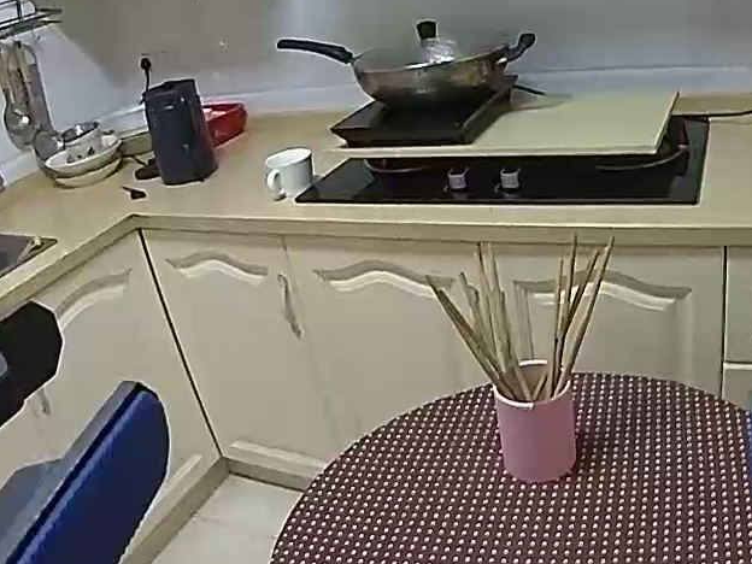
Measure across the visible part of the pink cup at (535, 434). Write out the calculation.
Real size ≈ 7.8 cm
Edges: (499, 437), (575, 431)
Size in pixels = √((575 - 499)² + (437 - 431)²) = 76 px
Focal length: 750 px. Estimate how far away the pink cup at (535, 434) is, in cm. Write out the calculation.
Depth = focal length × real size / size in pixels = 750 × 7.8 / 76 = 77.0 cm
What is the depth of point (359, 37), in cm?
179.2
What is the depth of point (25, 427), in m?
1.19
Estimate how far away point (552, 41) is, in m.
1.63
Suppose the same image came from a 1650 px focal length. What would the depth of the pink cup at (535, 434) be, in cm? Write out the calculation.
Depth = focal length × real size / size in pixels = 1650 × 7.8 / 76 = 169.3 cm
